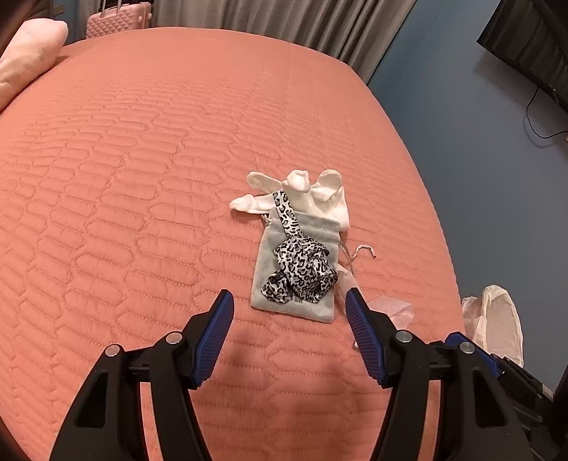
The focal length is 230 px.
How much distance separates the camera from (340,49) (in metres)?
1.077

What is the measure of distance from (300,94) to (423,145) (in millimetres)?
903

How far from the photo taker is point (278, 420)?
5.23 inches

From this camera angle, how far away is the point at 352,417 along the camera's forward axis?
5.67 inches

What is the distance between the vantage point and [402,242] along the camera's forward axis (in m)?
0.274

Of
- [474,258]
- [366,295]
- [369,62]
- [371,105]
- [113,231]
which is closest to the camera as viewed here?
[113,231]

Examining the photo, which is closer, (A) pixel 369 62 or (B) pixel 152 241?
(B) pixel 152 241

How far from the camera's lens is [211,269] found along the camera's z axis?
0.185 metres

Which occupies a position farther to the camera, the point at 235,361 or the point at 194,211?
the point at 194,211

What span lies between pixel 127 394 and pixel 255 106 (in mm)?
397

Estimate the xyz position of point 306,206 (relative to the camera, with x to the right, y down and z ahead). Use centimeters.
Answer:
(2.2, -2.3, 22.0)

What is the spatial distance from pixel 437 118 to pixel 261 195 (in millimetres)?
1150

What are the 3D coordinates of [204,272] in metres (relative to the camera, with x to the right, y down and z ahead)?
(-0.067, 0.035, 0.182)

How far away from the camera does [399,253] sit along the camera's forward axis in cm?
26.1

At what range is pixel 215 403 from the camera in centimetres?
12.8

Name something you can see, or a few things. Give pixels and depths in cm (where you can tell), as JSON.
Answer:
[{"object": "grey drawstring pouch", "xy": [266, 259], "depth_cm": 19.7}, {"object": "TV", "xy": [538, 54]}, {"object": "leopard-print scrunchie", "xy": [304, 269], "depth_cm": 17.8}, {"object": "white glove", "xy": [319, 195], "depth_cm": 21.8}, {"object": "salmon quilted bed", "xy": [137, 214], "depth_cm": 19.0}]

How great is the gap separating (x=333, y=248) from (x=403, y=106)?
55.81 inches

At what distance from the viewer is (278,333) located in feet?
0.568
